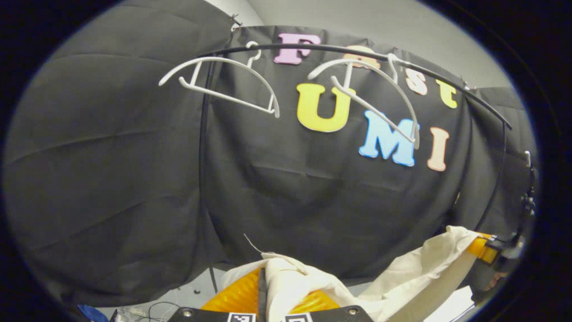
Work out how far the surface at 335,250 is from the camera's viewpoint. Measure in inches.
It's about 40.0 inches away.
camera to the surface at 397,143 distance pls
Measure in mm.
Looks like 858 millimeters.
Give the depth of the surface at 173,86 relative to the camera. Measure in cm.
About 67.2 centimeters from the camera.
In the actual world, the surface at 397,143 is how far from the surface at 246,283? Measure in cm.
Approximately 102.2 centimeters.
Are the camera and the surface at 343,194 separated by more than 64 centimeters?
Yes
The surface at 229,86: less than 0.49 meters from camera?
No
